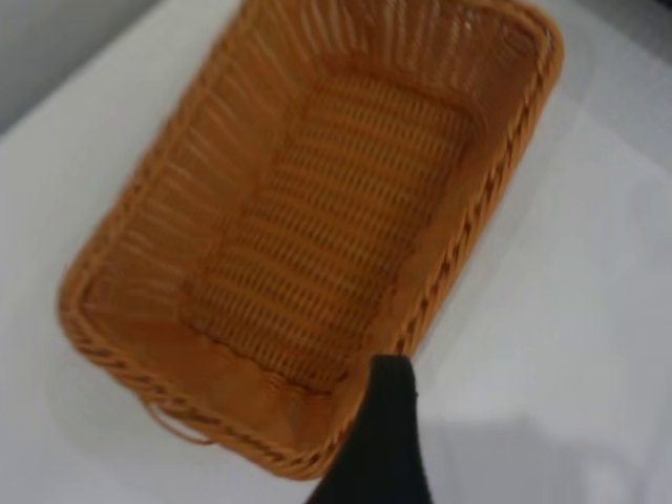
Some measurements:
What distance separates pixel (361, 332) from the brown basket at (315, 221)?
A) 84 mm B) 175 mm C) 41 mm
A
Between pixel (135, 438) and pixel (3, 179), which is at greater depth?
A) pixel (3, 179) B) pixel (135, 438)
A
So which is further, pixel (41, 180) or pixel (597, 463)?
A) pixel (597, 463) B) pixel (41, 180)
B
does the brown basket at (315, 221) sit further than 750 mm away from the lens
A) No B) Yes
A
